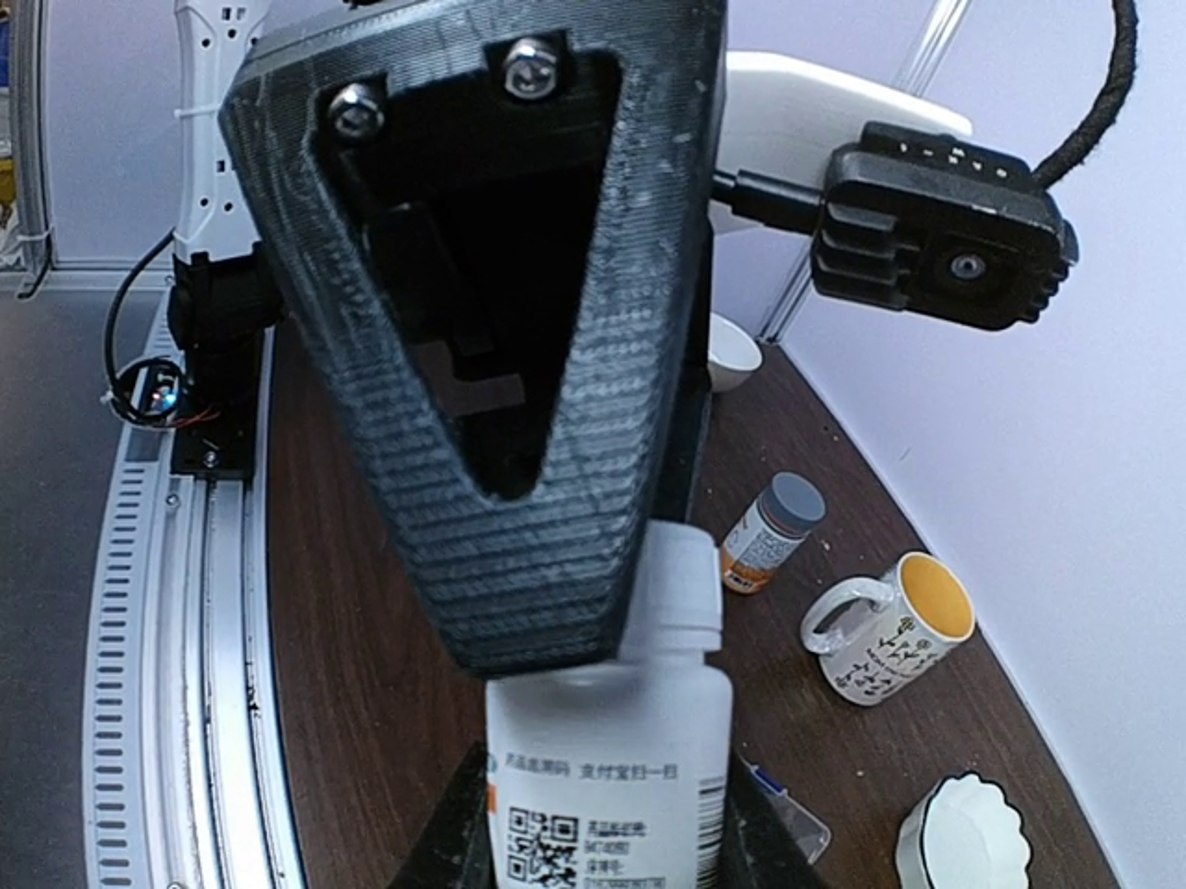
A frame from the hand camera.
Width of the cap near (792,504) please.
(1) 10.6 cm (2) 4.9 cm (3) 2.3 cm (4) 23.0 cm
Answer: 2
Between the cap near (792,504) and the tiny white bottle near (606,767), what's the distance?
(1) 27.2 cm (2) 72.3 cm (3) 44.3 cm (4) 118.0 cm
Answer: 3
